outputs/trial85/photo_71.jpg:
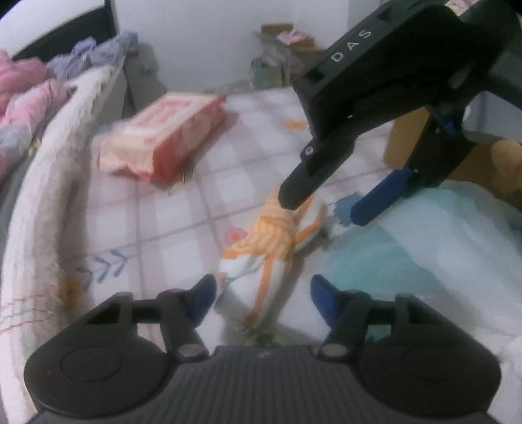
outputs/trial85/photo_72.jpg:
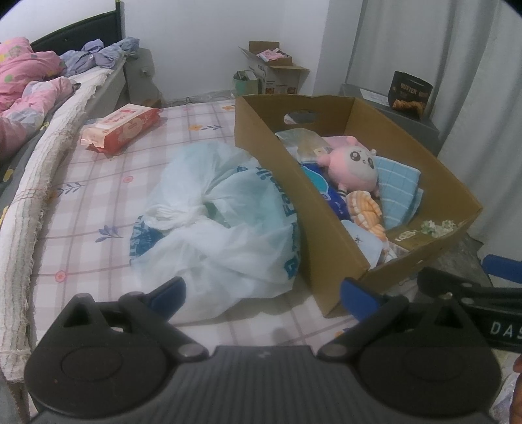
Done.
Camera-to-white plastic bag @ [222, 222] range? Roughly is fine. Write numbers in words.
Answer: Twenty-three centimetres
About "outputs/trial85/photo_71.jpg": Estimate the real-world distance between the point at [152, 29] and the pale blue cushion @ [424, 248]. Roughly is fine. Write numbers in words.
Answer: One hundred eighty-one centimetres
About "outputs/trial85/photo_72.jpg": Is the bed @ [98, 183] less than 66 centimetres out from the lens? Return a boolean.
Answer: True
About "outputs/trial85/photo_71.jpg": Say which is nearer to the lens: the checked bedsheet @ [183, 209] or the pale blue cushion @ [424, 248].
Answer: The pale blue cushion
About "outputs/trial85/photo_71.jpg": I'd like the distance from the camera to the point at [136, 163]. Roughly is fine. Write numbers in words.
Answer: Twenty-five centimetres
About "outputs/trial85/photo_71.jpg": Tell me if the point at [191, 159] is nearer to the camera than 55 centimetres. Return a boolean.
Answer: True
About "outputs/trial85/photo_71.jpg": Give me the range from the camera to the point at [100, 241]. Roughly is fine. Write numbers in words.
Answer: Twenty-two centimetres
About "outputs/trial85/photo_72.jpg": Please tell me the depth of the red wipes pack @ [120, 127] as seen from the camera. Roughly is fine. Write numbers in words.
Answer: Forty-four centimetres
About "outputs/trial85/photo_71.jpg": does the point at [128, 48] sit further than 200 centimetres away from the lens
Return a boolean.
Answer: False
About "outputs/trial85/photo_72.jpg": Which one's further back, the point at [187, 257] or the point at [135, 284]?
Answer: The point at [135, 284]
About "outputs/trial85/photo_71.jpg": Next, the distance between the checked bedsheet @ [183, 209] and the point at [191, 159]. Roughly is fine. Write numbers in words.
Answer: Nine centimetres
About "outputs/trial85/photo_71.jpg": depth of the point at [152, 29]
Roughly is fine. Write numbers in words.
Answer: One hundred eleven centimetres
